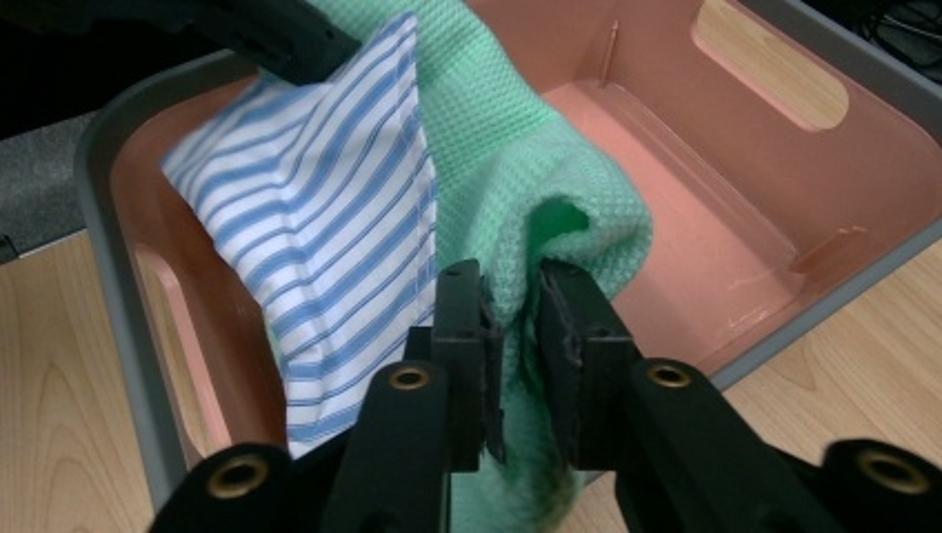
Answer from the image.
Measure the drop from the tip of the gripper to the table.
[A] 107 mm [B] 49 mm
A
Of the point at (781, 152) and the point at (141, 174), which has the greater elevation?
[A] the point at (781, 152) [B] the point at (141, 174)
B
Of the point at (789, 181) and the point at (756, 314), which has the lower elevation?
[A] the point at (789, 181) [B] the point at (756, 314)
B
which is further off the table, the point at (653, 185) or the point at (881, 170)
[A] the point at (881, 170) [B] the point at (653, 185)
A
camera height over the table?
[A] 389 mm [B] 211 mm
B
